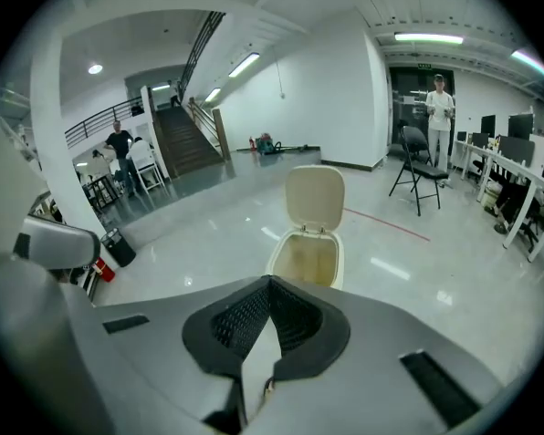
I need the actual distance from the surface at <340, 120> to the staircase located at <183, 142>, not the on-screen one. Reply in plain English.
The distance is about 3.74 m.
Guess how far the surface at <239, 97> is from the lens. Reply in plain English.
3.37 m or so.
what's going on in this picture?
a robot gripper is in front of an open cream-coloured bin on the shiny floor of a big white office space, with a few people in the background.
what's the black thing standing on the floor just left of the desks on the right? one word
chair
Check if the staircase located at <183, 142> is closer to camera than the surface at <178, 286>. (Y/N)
N
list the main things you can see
gripper, open bin, folding chair, stairs, desks, monitors, people
